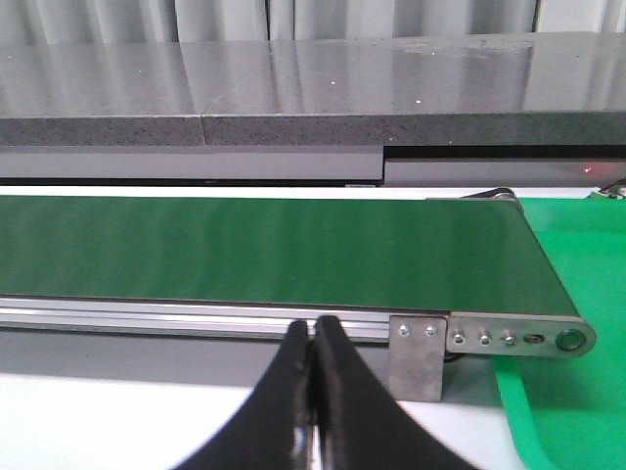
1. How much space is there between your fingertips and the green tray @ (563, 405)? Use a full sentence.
The gap from the gripper tips to the green tray @ (563, 405) is around 25.9cm.
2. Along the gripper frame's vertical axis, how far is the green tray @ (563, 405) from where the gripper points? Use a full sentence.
The up/down move of the end effector in its own frame that lines it up with the green tray @ (563, 405) is 14.4cm down.
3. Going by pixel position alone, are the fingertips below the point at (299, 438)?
No.
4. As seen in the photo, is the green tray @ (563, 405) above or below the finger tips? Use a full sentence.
The green tray @ (563, 405) appears below the finger tips in the photo.
